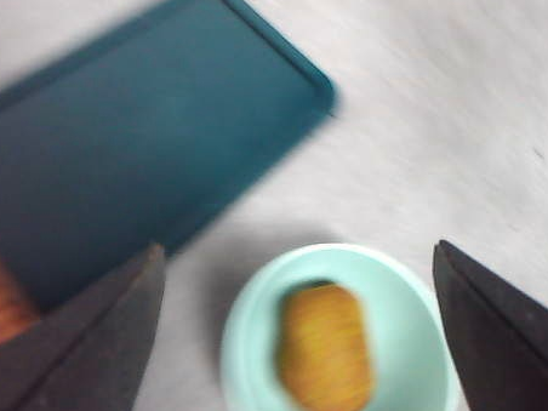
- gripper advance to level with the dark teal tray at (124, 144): 23.7 cm
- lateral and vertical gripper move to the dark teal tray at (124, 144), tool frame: left: 12.0 cm, down: 7.0 cm
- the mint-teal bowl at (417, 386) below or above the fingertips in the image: below
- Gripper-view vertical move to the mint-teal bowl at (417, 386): down
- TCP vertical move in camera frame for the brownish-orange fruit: down
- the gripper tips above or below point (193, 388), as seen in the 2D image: above
